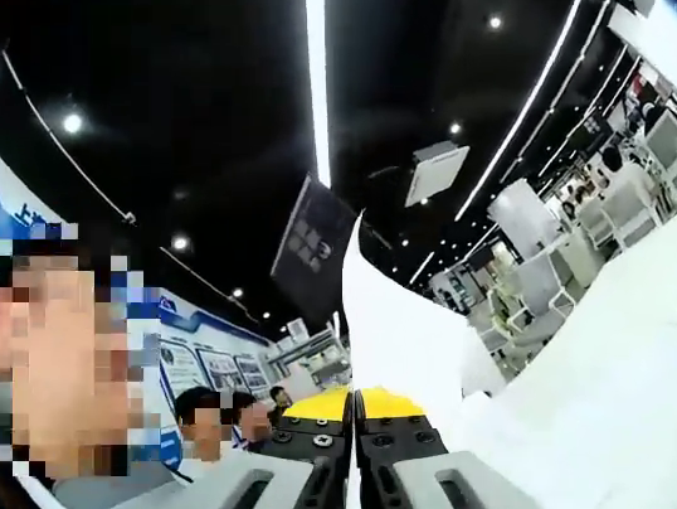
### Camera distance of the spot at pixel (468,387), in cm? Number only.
175

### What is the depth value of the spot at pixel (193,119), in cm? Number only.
169

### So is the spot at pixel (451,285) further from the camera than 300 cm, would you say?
yes

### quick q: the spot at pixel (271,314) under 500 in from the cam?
yes

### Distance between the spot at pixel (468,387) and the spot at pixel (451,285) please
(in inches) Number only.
146

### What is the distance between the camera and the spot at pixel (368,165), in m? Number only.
3.13

